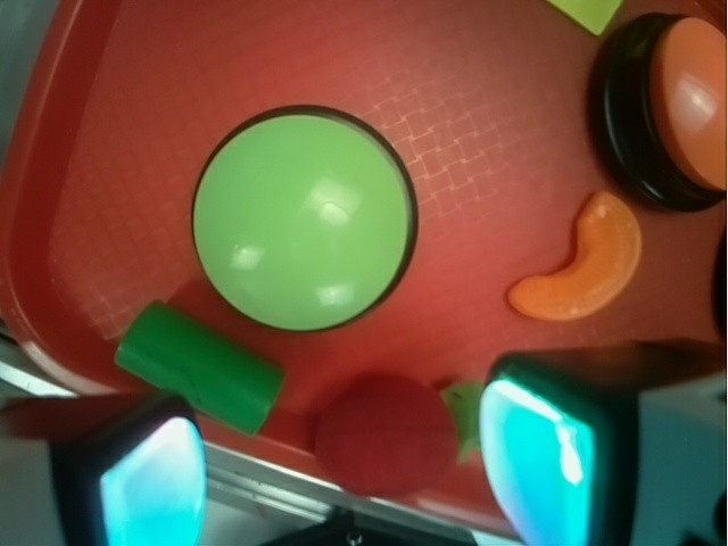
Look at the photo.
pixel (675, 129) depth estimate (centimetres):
11.2
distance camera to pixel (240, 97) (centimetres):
13.6
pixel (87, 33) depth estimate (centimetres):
12.3
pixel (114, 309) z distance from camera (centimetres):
14.9
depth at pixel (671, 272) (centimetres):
15.2
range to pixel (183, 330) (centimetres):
13.4
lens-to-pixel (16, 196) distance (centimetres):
12.6
